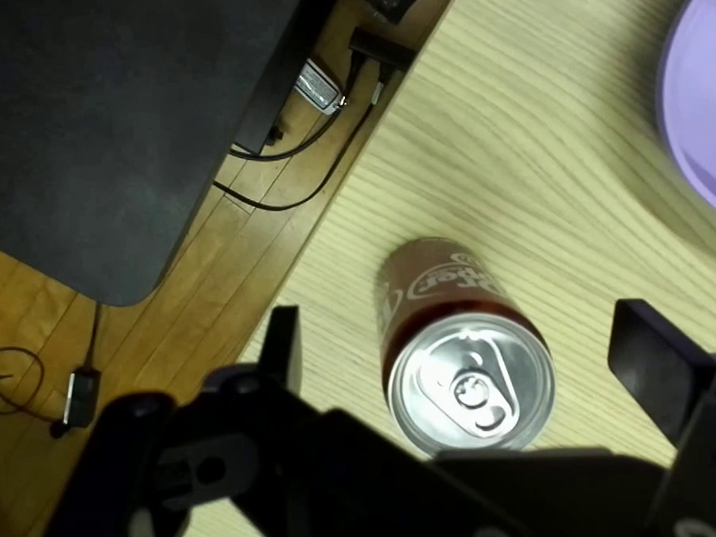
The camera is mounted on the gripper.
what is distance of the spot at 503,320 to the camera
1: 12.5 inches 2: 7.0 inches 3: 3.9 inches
2
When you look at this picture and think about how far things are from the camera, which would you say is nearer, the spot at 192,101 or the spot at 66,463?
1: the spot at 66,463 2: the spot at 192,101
2
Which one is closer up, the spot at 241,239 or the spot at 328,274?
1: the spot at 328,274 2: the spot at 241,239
1
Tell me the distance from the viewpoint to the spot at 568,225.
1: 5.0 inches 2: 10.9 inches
2
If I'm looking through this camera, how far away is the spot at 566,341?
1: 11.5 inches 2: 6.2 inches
1
